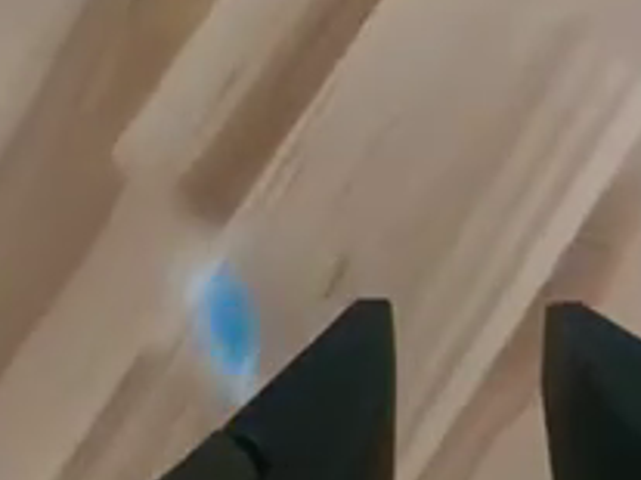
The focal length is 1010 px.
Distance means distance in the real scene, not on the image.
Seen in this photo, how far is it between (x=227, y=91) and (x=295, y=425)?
0.244 meters

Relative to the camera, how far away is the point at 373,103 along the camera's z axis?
0.995 ft

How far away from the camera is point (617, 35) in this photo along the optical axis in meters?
0.295

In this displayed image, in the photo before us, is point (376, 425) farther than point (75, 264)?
No

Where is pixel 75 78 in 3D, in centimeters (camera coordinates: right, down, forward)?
(-7.7, -5.1, 31.8)

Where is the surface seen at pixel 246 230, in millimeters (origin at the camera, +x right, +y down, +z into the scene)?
(-22, -3, 304)

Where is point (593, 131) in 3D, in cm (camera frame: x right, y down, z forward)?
(8.1, -3.2, 29.3)

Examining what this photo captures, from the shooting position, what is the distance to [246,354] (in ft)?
0.982

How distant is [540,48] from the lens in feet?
0.978

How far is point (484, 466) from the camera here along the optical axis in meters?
0.286

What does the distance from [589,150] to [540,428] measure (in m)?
0.082

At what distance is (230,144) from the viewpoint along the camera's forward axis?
0.308 m

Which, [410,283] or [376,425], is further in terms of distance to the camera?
[410,283]

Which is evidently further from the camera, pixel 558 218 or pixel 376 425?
pixel 558 218

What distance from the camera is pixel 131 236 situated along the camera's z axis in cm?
30.9

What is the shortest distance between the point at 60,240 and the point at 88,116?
0.039 metres

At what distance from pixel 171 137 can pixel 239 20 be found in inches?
1.68

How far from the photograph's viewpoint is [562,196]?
29.2cm

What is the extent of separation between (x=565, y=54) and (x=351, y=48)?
2.55 inches

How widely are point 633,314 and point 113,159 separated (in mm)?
163

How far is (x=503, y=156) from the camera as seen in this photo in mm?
296
